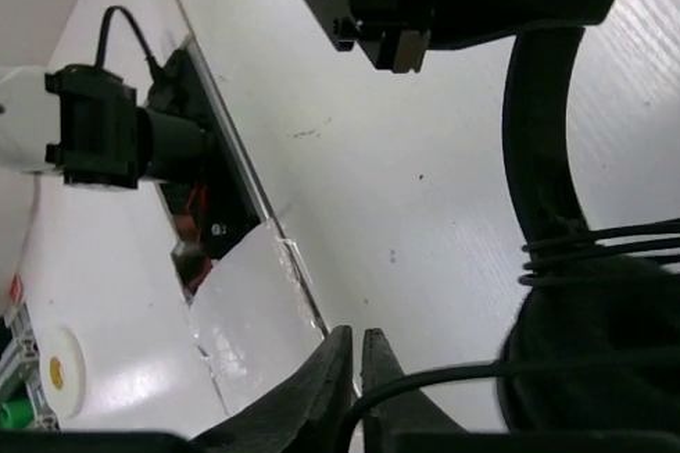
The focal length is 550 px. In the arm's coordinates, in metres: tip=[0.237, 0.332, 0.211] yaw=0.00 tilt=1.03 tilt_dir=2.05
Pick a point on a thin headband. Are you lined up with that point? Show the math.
Thin headband: at (539, 134)
Where the gripper would land if lowered straight down: (582, 302)
Error right in the image ~ 0.031 m (as if seen from straight overhead; perspective puts the point's pixel left of the landing spot)
Error up in the image ~ 0.061 m
Image right, in the arm's axes = (cos(yaw), sin(yaw)) = (cos(0.00), sin(0.00)) = (1.000, 0.000)
Image up, in the arm's axes = (-sin(yaw), cos(yaw)) = (0.000, 1.000)
Move = error right * image right + error up * image up = 0.031 * (1.000, 0.000) + 0.061 * (0.000, 1.000) = (0.031, 0.061) m
Goal = tip + move = (0.237, 0.332) + (0.031, 0.061) = (0.268, 0.393) m
Length of the move = sqrt(0.031**2 + 0.061**2) = 0.068 m
Lined up (within 0.02 m)? 0.068 >= 0.02, so no
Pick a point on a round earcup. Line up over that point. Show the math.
Round earcup: at (575, 405)
Where the gripper would land if lowered straight down: (582, 302)
Error right in the image ~ 0.050 m
Error up in the image ~ -0.016 m
Image right, in the arm's axes = (cos(yaw), sin(yaw)) = (cos(0.00), sin(0.00)) = (1.000, 0.000)
Image up, in the arm's axes = (-sin(yaw), cos(yaw)) = (0.000, 1.000)
Move = error right * image right + error up * image up = 0.050 * (1.000, 0.000) + (-0.016) * (0.000, 1.000) = (0.050, -0.016) m
Goal = tip + move = (0.237, 0.332) + (0.050, -0.016) = (0.287, 0.316) m
Length of the move = sqrt(0.050**2 + (-0.016)**2) = 0.052 m
Lined up to begin with (within 0.02 m)? 0.052 >= 0.02, so no
